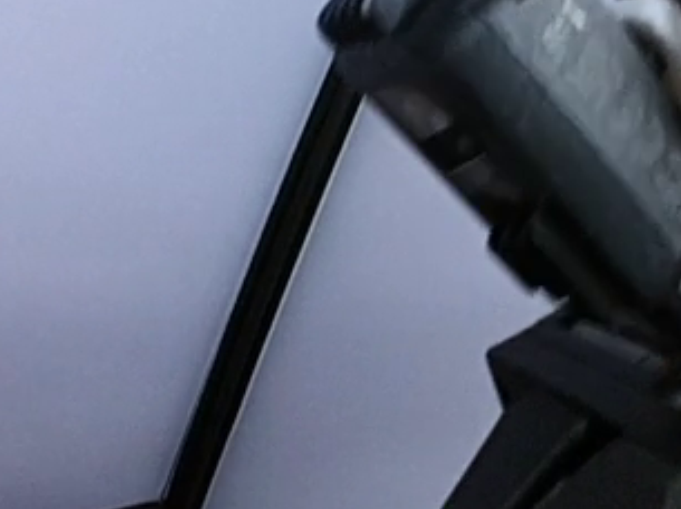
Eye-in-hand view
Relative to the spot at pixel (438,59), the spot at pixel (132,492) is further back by 62.1 centimeters.
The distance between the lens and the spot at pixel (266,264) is 71.9 centimeters.
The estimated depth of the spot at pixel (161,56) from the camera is 53.9 centimeters.
